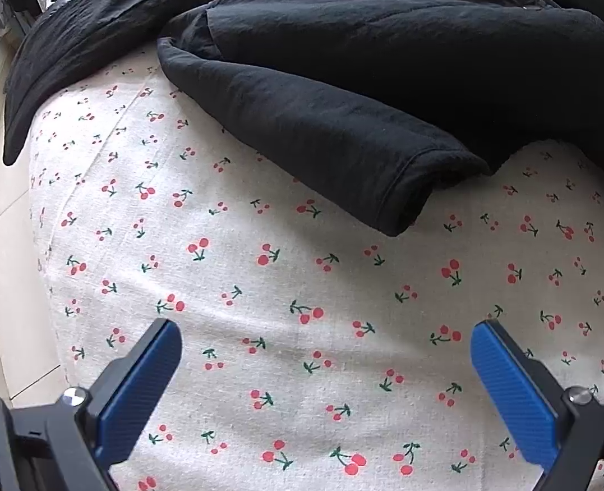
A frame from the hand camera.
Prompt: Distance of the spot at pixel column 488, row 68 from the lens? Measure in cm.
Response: 17.8 cm.

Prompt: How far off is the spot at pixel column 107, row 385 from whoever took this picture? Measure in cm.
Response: 7.7 cm.

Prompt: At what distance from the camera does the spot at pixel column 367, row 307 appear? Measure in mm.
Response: 201 mm.

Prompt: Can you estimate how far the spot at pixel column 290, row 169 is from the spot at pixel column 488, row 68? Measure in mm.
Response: 145 mm.

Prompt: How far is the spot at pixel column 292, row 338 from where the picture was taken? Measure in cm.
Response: 19.5 cm.

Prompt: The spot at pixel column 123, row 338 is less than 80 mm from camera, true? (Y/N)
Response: N.

